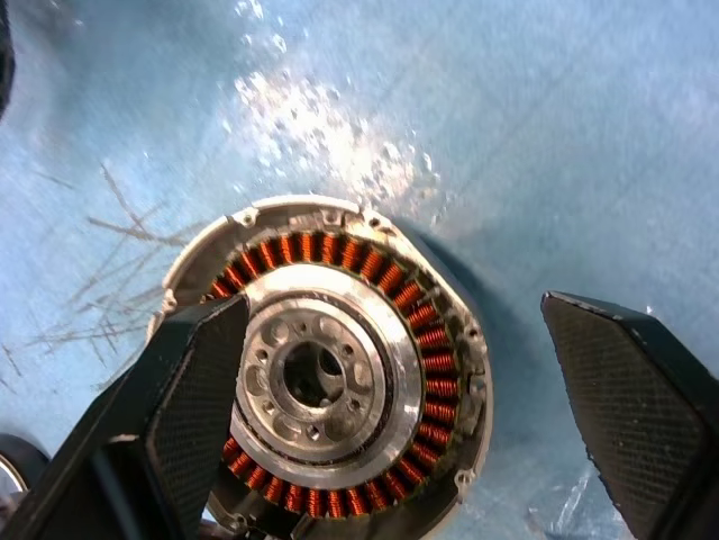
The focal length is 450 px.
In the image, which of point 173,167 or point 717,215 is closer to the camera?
point 717,215

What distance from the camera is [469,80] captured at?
0.128m

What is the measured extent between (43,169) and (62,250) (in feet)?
0.115

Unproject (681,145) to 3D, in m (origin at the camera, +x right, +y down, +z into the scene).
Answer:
(0.083, -0.033, 0.112)

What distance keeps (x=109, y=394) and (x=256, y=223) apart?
6.1cm

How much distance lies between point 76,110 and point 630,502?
0.703 feet

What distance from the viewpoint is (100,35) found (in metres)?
0.170

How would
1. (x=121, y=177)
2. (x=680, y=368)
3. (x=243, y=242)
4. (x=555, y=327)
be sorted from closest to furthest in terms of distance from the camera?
(x=680, y=368) → (x=555, y=327) → (x=243, y=242) → (x=121, y=177)

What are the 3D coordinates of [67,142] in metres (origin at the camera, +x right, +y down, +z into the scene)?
(-0.118, -0.053, 0.176)

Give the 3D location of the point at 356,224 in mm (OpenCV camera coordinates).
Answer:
(-1, -12, 112)

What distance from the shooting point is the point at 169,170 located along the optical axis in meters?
0.162

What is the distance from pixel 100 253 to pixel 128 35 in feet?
0.276

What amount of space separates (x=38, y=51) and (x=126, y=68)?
0.047 meters

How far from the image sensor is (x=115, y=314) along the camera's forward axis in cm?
17.1

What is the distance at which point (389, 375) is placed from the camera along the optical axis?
4.33 inches

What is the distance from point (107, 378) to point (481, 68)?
0.572ft

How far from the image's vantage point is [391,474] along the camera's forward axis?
0.111 m

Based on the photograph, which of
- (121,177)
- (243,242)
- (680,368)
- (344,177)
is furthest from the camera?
(121,177)

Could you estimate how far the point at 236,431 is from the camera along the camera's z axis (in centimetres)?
12.3

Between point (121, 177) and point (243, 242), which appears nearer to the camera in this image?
point (243, 242)

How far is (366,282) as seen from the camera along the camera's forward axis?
0.112 metres

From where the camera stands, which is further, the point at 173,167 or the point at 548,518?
the point at 173,167

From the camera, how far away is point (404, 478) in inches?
4.39
